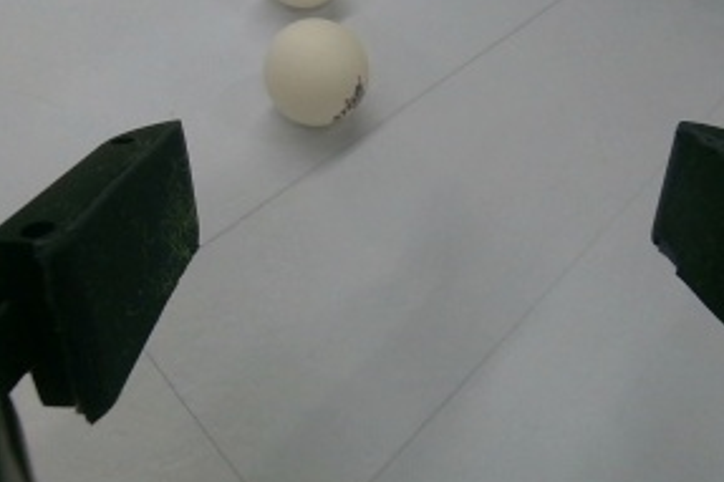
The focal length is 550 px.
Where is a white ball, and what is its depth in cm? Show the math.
Location: (314, 61)
Edges: (316, 18), (316, 124)
Size in the image = 124 - 18 = 106 px
Physical size ~ 3.9 cm
Distance = focal length * physical size / size in the image = 550 * 3.9 / 106 = 20.2 cm
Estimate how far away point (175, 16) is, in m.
0.254
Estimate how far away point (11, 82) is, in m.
0.225
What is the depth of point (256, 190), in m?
0.200
